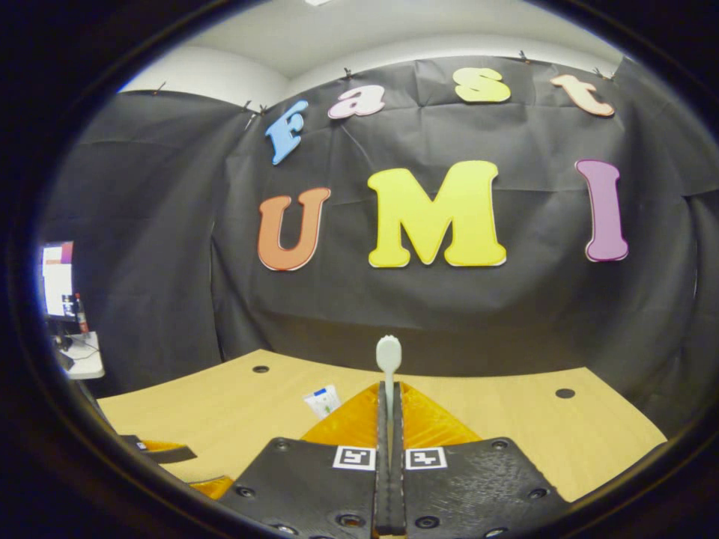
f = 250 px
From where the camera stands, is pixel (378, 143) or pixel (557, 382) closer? Pixel (557, 382)
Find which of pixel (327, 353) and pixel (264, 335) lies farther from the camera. Pixel (264, 335)
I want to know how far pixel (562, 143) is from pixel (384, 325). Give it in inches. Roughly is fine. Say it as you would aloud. Thirty-one inches
